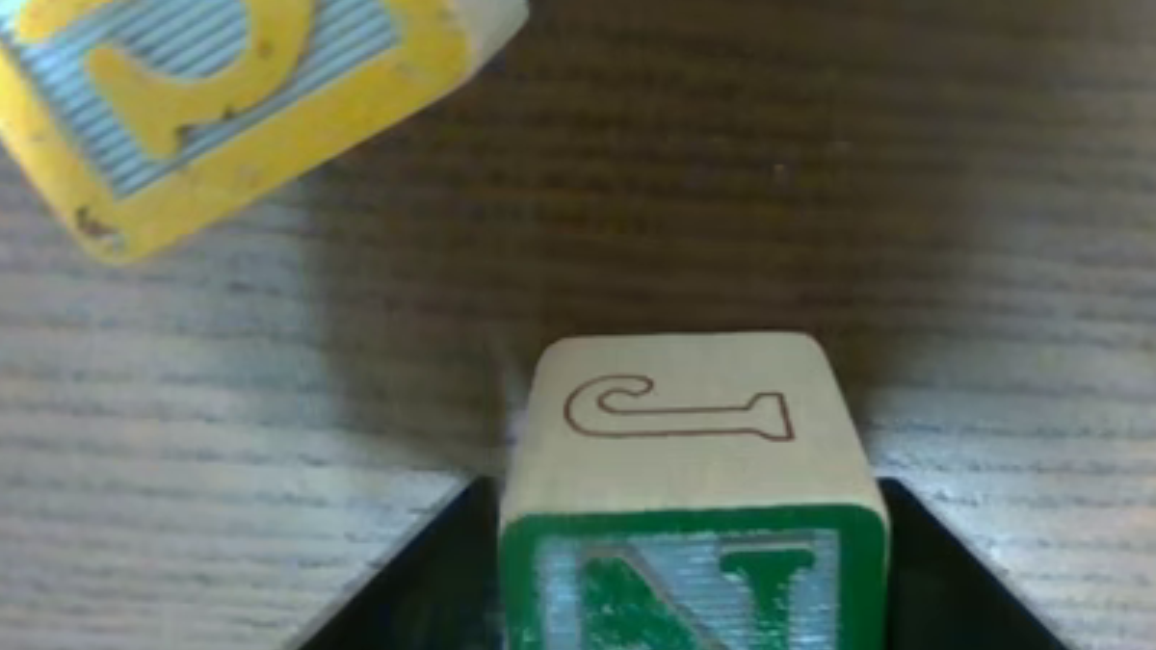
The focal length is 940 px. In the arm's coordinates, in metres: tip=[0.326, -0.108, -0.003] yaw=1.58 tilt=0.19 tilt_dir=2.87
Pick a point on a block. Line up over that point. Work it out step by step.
Block: pixel (689, 507)
Going straight down, the gripper lands at: (666, 531)
Error right in the picture ≈ 0.001 m
Error up in the picture ≈ 0.016 m
Picture right, in the arm's axes = (cos(yaw), sin(yaw)) = (cos(1.58), sin(1.58)) = (-0.009, 1.000)
Picture up, in the arm's axes = (-sin(yaw), cos(yaw)) = (-1.000, -0.009)
Move = error right · picture right + error up · picture up = 0.001 · (-0.009, 1.000) + 0.016 · (-1.000, -0.009) = (-0.016, 0.001) m
New position = tip + move = (0.326, -0.108) + (-0.016, 0.001) = (0.310, -0.107) m
Distance to move = √((-0.016)² + 0.001²) = 0.016 m
Lined up already (within 0.02 m)? 0.016 < 0.02, so yes
